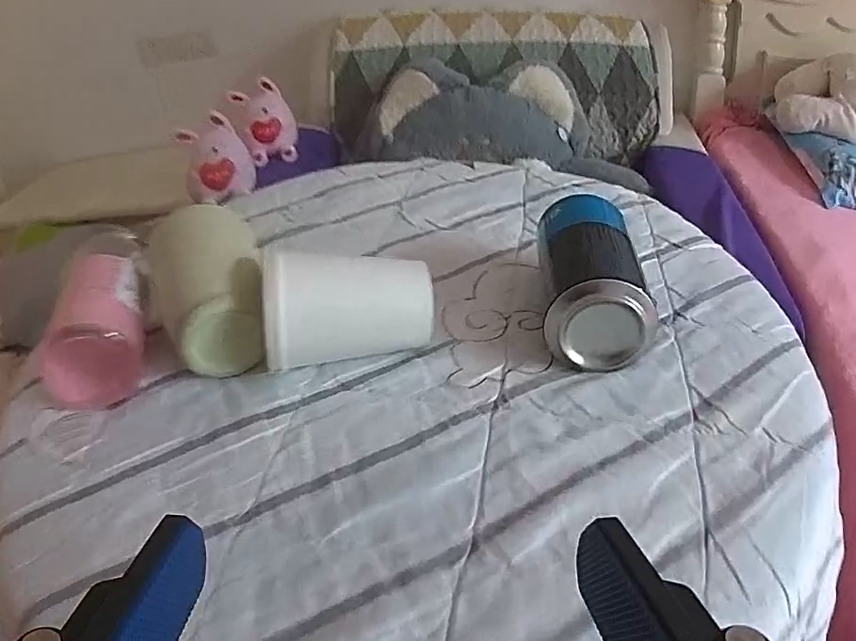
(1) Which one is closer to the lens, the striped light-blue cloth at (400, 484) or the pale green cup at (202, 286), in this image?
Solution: The striped light-blue cloth
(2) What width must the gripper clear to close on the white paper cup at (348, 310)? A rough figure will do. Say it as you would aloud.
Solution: Two inches
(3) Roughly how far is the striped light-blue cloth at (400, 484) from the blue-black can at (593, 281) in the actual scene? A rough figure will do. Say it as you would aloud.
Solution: Six inches
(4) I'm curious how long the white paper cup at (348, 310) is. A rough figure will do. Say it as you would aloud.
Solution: Four inches
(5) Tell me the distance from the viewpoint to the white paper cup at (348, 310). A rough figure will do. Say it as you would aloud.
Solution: Twelve inches
